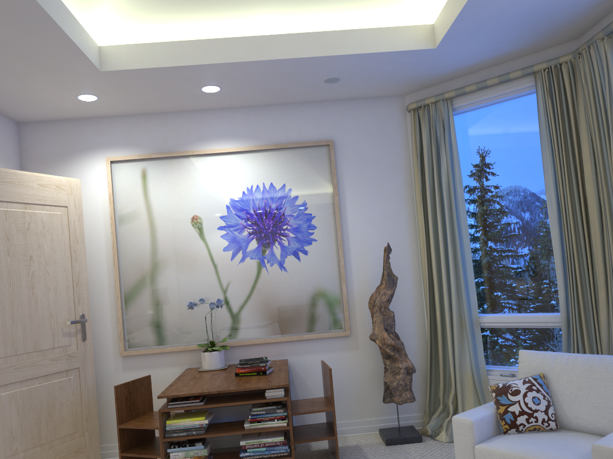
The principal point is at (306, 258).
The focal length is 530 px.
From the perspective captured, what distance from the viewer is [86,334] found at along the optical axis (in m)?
3.68

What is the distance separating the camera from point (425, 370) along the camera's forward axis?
3.96 metres

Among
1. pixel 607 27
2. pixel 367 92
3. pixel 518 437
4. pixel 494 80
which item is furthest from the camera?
pixel 367 92

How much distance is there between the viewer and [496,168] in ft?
12.0

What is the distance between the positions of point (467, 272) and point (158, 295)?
2225mm

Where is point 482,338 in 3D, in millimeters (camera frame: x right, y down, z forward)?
(1227, 564, 3702)

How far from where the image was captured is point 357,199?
3.98m

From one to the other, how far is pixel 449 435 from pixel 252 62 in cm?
275

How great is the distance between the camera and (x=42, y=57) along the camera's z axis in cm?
286

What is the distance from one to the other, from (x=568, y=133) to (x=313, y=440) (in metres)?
2.45

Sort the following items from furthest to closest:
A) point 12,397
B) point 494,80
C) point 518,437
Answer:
point 494,80
point 12,397
point 518,437

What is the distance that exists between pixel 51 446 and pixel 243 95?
2.65 m

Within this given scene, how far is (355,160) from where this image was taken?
3986 millimetres

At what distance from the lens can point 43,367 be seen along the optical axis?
11.1 ft

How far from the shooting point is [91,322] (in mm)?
3870

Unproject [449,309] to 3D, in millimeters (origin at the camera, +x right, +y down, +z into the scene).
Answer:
(1014, 368, 3750)

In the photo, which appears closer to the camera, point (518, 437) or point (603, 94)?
point (518, 437)

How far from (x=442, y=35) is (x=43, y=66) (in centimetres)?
226

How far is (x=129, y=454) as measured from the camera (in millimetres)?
3316

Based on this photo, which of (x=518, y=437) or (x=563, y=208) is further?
(x=563, y=208)

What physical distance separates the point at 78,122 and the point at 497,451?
3513 mm

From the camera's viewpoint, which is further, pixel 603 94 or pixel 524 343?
pixel 524 343

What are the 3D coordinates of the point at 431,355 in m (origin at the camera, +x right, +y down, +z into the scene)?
(0.92, 0.72, 3.90)
